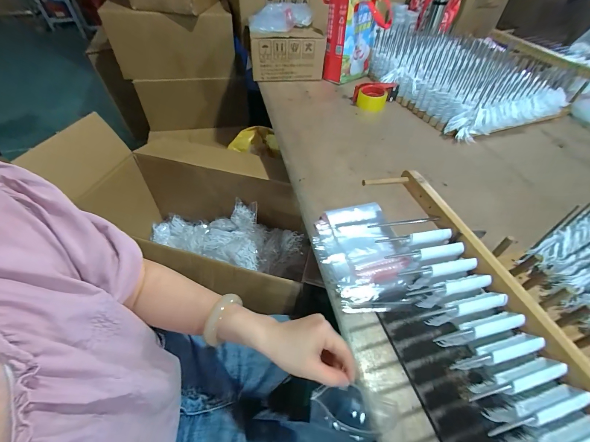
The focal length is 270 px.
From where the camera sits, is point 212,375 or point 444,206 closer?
point 444,206

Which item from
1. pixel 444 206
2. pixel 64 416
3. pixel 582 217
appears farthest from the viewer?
pixel 582 217

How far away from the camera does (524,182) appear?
2.427 feet

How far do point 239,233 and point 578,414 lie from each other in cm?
80.5

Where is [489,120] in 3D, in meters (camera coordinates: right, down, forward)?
(0.563, -0.290, 0.777)

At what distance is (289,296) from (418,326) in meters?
0.26

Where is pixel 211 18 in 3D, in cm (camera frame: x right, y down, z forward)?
(-37.3, -90.4, 119.8)

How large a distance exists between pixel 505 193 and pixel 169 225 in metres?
1.11

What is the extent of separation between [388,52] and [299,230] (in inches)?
30.25

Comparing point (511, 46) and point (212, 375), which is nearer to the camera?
point (212, 375)

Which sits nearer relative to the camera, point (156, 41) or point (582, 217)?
point (582, 217)

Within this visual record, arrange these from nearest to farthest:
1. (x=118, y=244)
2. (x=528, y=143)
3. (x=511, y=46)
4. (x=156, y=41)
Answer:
(x=118, y=244) < (x=528, y=143) < (x=511, y=46) < (x=156, y=41)

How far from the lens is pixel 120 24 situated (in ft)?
3.97

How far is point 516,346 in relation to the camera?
1.025 ft

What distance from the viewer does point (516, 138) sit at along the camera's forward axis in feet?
2.79

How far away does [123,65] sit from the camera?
1.29 meters

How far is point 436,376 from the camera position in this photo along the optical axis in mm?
384

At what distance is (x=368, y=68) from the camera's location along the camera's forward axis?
110.0 cm

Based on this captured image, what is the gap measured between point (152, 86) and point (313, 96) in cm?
106.3

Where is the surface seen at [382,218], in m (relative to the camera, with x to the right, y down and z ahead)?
(0.185, -0.006, 0.568)

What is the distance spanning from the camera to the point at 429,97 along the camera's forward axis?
87.5 centimetres

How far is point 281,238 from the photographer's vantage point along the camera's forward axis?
901 millimetres

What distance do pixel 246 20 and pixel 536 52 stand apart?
1.22 m
